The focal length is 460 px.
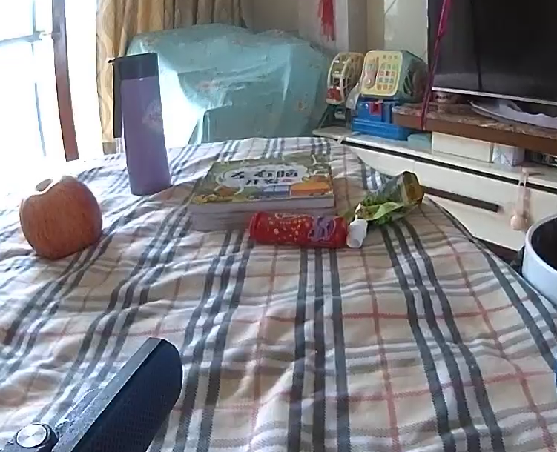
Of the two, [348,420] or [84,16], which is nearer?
[348,420]

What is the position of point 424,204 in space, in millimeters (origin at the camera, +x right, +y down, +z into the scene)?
(169, -25, 515)

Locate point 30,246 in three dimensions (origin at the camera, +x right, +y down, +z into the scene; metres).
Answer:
(-0.290, 0.025, 0.476)

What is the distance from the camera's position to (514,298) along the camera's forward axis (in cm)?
30.0

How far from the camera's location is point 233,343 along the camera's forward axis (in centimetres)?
29.4

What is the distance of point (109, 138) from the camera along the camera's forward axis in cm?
247.7

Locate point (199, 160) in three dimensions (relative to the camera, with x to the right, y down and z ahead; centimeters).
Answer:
(-13.3, -10.6, 74.6)

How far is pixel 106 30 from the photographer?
2255 millimetres

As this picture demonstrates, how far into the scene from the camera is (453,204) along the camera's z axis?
1417mm

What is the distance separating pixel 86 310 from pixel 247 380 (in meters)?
0.165

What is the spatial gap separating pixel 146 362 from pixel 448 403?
7.43 inches

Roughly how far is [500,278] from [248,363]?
0.203m

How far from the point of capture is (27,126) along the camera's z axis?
326.8cm

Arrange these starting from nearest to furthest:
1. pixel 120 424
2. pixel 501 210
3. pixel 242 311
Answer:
pixel 120 424 < pixel 242 311 < pixel 501 210

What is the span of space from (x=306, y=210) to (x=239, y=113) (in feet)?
4.729

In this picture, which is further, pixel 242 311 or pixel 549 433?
pixel 242 311

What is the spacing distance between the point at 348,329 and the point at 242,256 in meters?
0.148

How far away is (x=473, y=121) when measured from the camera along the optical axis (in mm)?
1319

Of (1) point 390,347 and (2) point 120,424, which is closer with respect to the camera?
(2) point 120,424

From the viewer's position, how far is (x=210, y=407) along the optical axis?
0.246 m

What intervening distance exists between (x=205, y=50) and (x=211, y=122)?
1.912ft

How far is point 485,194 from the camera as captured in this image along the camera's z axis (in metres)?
1.304

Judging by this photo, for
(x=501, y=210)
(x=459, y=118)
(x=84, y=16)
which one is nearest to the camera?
(x=501, y=210)
